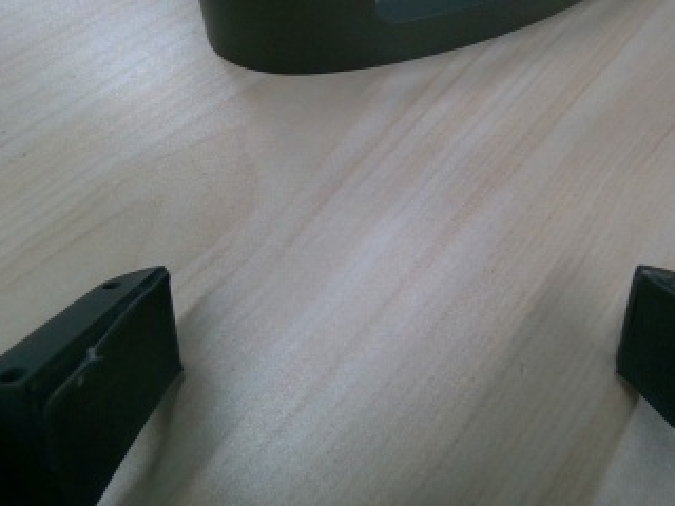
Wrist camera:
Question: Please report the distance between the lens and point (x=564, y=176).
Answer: 123 millimetres or so.

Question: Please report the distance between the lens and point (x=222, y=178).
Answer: 125 millimetres or so.

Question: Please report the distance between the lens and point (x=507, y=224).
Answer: 117 millimetres or so.

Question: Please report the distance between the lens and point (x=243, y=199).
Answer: 122 millimetres or so.

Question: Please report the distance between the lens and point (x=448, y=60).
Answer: 141 millimetres or so.

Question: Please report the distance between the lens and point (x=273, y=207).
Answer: 121 millimetres or so.

